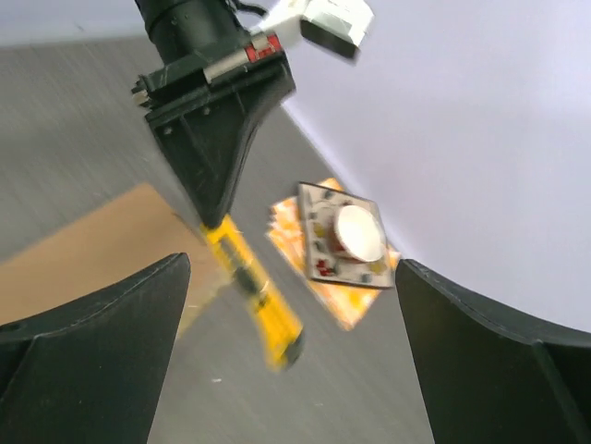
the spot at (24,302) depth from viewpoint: 14.2 in
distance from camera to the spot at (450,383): 3.8 in
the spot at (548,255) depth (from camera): 27.0 in
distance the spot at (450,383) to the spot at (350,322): 22.9 in
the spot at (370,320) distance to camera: 27.8 in
